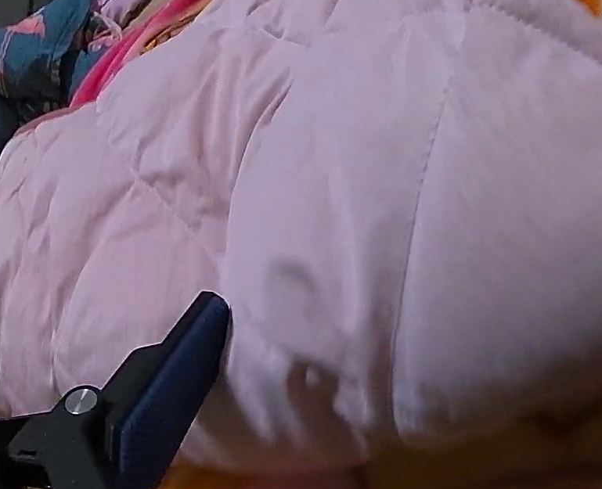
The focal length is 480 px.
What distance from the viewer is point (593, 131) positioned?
6.4 cm

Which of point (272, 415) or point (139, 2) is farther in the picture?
point (139, 2)

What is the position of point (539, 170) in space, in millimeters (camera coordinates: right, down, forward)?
(36, -11, 67)

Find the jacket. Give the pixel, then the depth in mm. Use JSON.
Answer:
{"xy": [311, 163], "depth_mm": 102}

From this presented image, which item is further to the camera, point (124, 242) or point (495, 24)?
point (124, 242)

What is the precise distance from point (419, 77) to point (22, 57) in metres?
1.013

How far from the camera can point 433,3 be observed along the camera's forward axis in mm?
98

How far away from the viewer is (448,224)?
0.075 m

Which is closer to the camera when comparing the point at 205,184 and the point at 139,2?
the point at 205,184

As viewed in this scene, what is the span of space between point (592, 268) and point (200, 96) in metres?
0.150

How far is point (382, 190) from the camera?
0.280 feet

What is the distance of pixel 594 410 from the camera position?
0.120 meters

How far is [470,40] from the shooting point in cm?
8.3

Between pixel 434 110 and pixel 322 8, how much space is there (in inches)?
3.51

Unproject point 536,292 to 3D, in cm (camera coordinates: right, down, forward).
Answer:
(3.5, 0.8, 6.7)

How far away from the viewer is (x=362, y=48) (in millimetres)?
108

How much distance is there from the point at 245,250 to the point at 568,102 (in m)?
0.076

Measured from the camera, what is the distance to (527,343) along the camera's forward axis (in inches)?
2.74
